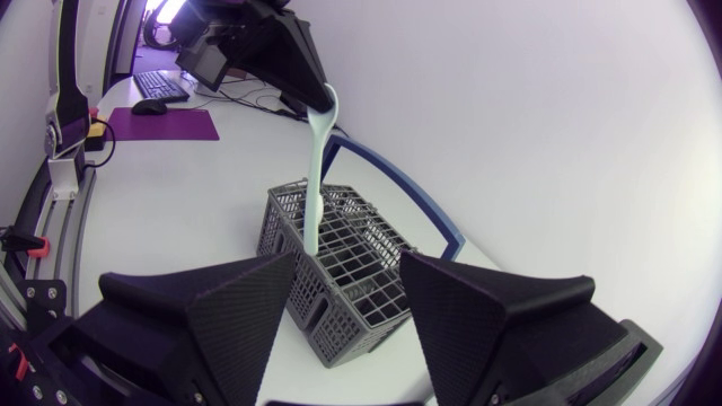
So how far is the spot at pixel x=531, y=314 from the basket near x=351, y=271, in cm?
23.5 cm
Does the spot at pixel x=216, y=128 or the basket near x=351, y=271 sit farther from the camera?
the spot at pixel x=216, y=128
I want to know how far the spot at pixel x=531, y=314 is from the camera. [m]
0.037 m
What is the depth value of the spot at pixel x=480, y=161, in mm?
681 mm
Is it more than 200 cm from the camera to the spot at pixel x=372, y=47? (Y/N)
N
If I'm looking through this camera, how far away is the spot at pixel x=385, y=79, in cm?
91.3 cm
